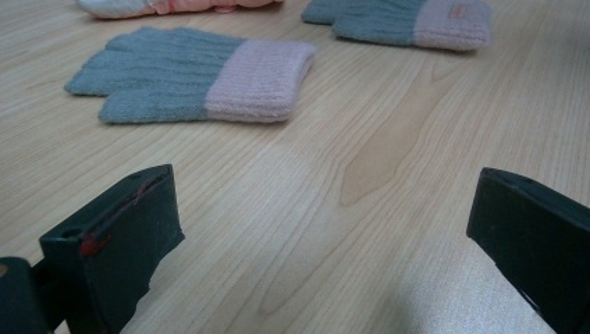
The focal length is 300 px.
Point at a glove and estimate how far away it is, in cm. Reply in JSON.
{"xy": [178, 74], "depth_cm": 20.1}
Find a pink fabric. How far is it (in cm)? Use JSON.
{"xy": [252, 93], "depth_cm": 17.7}
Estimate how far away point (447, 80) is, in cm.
21.2
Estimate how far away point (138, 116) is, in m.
0.18
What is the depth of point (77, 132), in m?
0.18
